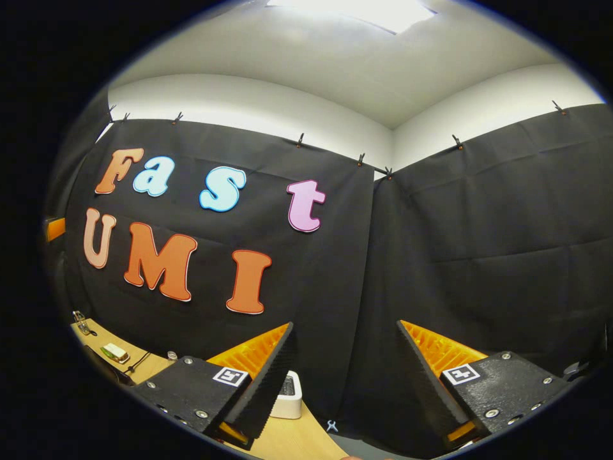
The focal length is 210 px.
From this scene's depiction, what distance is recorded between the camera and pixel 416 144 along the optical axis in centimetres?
180.2

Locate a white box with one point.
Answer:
(288, 402)

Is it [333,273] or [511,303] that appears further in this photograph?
[333,273]

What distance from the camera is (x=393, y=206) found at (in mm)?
1122

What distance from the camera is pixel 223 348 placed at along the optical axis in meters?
0.707

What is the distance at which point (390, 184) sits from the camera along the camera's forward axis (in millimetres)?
1227

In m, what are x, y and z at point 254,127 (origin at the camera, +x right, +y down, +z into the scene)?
(-0.552, -1.114, 1.724)

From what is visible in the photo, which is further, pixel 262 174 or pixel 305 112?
pixel 305 112

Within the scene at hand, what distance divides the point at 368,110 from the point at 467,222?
2.247 m

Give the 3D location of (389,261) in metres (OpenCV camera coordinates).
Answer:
(0.418, 0.184, 0.968)

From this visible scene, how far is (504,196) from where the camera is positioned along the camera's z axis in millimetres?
493

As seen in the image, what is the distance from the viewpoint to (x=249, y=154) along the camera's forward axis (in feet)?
3.294

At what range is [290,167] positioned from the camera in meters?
1.055

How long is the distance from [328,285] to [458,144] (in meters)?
1.072

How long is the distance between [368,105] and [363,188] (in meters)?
1.764

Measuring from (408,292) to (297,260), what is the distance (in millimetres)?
536

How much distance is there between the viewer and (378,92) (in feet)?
5.738

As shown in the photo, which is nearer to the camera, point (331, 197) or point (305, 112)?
point (331, 197)
